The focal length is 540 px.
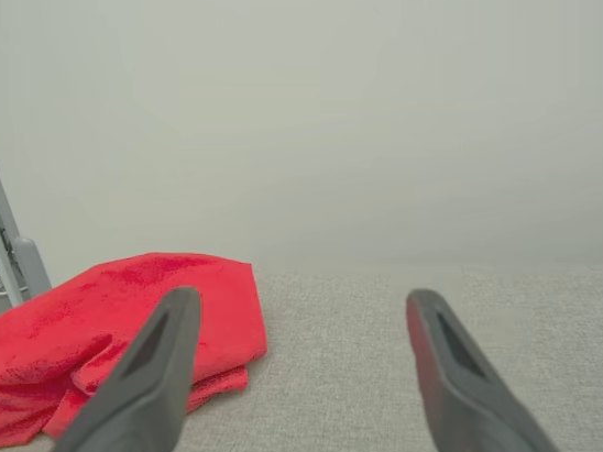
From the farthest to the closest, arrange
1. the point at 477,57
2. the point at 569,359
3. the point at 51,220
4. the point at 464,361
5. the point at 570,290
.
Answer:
the point at 51,220 > the point at 477,57 > the point at 570,290 > the point at 569,359 > the point at 464,361

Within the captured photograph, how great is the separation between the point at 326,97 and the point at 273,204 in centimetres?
18.0

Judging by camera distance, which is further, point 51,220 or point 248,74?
point 51,220

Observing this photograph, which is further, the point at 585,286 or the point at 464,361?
the point at 585,286

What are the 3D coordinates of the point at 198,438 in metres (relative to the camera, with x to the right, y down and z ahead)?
(-0.061, 0.126, 0.312)

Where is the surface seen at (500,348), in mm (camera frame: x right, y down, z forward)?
(133, 82, 350)

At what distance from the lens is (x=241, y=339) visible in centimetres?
35.3

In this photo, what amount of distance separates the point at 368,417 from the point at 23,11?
2.484ft

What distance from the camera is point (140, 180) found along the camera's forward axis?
2.809ft

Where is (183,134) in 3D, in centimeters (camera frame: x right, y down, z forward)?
(-17.2, -13.2, 80.2)

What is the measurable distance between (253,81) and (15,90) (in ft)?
1.247

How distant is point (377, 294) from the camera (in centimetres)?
43.9

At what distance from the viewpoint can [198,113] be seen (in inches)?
30.83

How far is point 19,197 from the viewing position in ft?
3.059

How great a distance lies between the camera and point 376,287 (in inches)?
17.73

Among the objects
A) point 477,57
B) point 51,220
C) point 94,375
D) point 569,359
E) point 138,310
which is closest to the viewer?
point 94,375

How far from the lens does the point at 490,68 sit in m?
0.666

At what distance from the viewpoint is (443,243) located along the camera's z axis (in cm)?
77.7

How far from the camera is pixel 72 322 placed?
1.182ft

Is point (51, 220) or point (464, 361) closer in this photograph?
point (464, 361)

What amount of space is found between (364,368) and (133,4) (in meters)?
0.608

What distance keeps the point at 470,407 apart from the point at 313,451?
23.7cm

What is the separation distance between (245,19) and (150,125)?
215 mm
